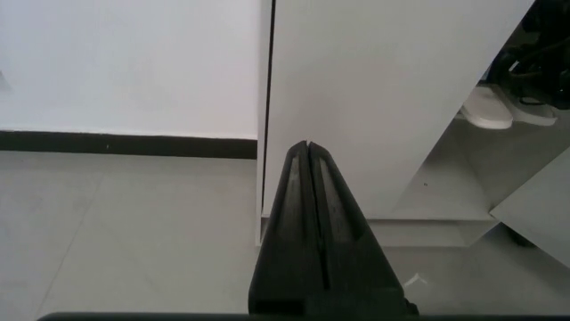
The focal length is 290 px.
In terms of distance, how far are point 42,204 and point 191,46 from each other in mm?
472

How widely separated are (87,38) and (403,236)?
745 millimetres

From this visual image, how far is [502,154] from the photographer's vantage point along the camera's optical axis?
541mm

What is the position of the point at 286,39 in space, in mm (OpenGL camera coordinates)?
(1, 114, -266)

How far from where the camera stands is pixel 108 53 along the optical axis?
529 mm

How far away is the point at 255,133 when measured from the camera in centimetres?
67.2

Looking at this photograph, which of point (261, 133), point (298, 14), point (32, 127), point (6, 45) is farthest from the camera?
point (32, 127)

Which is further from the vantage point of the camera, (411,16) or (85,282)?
(85,282)

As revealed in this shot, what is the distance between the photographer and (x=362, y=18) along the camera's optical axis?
0.842 ft

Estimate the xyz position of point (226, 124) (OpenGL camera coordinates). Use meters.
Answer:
(-0.132, 0.087, -0.655)

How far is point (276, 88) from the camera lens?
0.30m

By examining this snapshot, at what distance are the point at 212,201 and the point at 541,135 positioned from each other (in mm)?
624

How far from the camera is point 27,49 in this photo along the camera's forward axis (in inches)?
20.39

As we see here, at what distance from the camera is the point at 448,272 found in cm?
62.8

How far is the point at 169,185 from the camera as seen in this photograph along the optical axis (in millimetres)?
661

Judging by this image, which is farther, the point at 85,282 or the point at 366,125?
the point at 85,282

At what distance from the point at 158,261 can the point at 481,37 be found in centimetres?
61.6

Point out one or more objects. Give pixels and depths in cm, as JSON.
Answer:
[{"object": "white slippers", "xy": [489, 112], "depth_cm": 35.9}]
